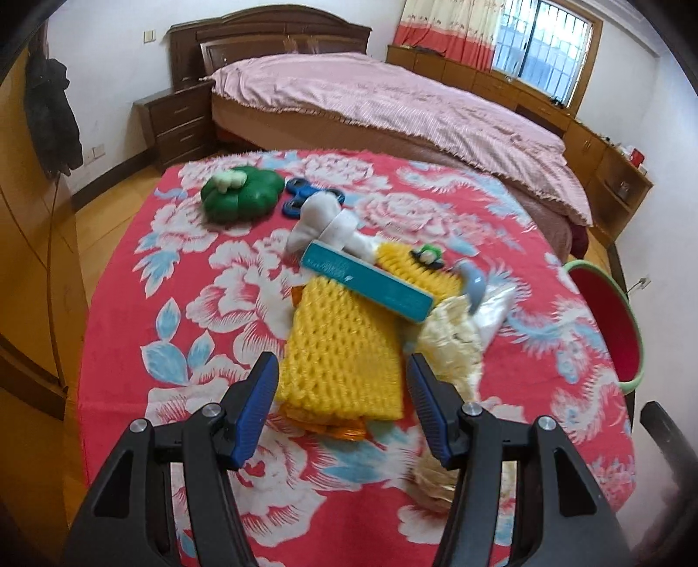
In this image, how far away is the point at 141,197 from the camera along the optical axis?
1125 mm

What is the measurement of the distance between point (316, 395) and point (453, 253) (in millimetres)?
207

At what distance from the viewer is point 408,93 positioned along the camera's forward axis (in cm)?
112.3

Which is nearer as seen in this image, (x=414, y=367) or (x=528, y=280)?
(x=414, y=367)

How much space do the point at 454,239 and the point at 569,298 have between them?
0.573 feet

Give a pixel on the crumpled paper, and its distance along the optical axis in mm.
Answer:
[454, 345], 139 mm

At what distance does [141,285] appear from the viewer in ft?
0.642

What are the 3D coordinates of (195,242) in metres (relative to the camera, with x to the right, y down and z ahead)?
(-0.149, -0.046, 0.234)

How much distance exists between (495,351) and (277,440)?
7.12 inches

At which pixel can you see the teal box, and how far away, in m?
[369, 284], 0.166 m

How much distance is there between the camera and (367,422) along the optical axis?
0.515ft

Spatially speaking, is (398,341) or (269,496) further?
(398,341)

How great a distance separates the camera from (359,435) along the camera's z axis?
141 mm

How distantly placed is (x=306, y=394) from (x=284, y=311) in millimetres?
88

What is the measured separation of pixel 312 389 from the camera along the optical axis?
12.6cm

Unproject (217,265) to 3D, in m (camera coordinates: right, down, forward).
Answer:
(-0.115, -0.020, 0.219)

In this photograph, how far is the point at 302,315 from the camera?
0.146m

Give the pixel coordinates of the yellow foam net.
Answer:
(345, 345)

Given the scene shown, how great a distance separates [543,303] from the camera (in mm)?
236

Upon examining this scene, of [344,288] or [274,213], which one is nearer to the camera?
[344,288]
